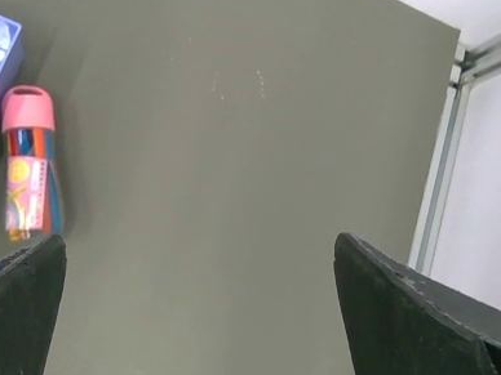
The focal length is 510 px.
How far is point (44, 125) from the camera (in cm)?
42.5
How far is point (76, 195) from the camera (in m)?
0.458
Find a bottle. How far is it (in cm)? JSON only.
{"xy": [32, 200], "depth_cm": 40.6}
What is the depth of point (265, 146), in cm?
50.8
